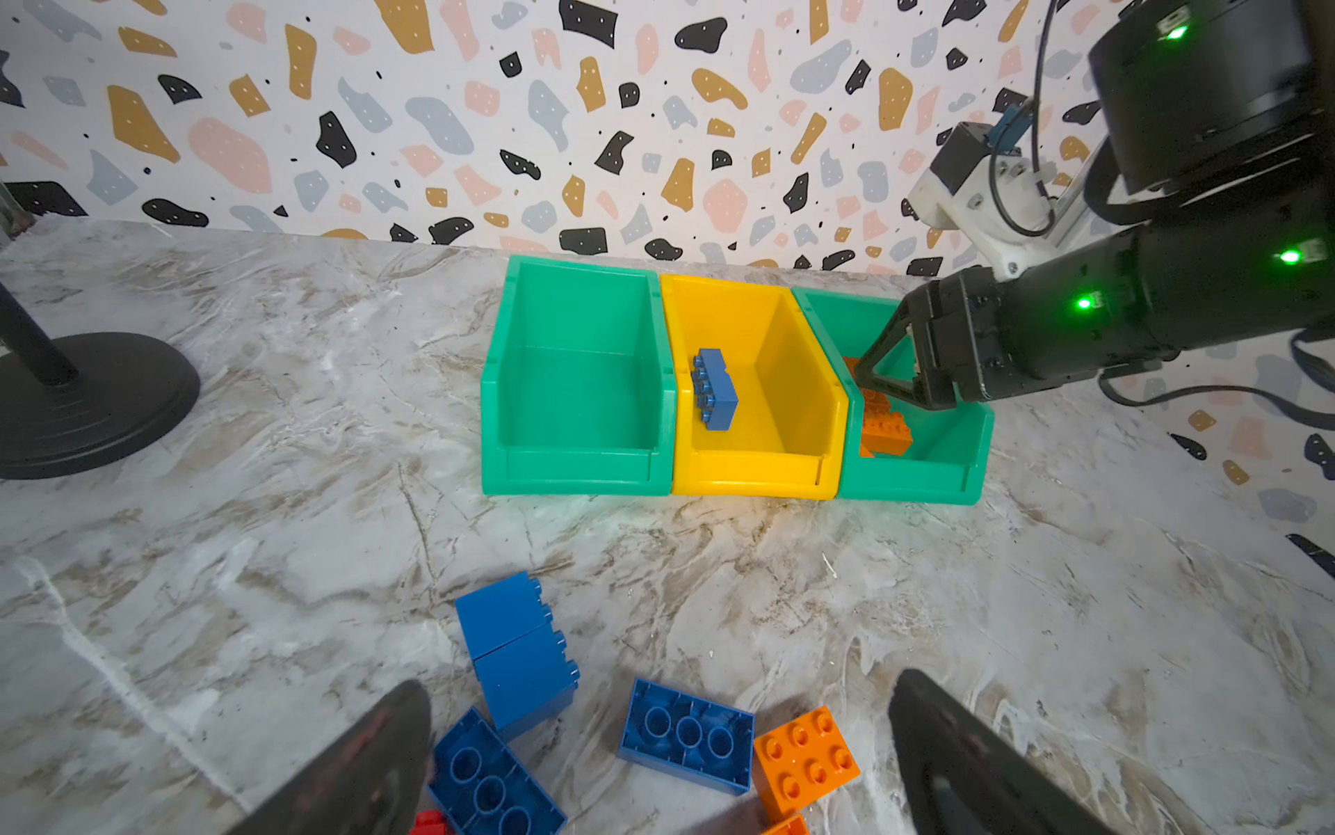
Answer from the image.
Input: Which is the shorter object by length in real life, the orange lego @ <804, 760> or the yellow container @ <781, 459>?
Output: the orange lego
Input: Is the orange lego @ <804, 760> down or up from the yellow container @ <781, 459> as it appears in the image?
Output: down
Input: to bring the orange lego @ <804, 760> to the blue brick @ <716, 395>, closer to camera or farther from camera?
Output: farther
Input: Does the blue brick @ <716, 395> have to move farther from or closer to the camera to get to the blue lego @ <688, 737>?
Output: closer
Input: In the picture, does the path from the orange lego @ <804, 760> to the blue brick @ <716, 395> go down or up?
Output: up
